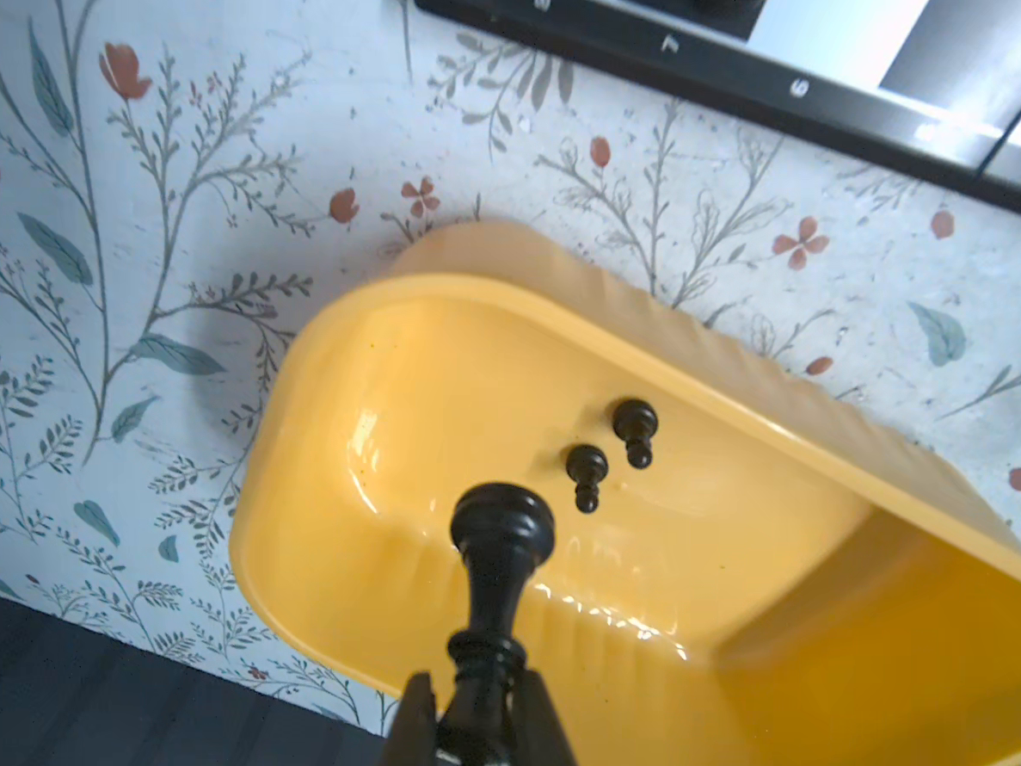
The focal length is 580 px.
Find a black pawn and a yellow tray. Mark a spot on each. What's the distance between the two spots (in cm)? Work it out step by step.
Black pawn: at (587, 465), depth ≈ 21.2 cm
Yellow tray: at (806, 644), depth ≈ 24.2 cm
Gap in the image plane ≈ 12.3 cm
Depth gap = 24.2 - 21.2 = 3.0 cm
Total distance = √(gap in the image plane² + depth gap²) = √(12.3² + 3.0²) = 12.7 cm
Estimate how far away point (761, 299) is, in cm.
18.0
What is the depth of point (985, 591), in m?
0.190
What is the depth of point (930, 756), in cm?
19.2
